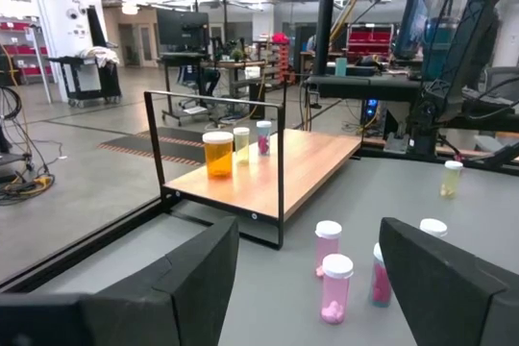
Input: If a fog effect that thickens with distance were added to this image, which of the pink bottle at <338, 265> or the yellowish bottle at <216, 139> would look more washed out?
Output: the yellowish bottle
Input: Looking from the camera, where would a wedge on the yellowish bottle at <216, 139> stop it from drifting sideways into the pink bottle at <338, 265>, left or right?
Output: right
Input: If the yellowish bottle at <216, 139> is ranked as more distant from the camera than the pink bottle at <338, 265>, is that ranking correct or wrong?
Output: correct
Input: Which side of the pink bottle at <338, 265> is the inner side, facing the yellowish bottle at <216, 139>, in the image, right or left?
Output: left
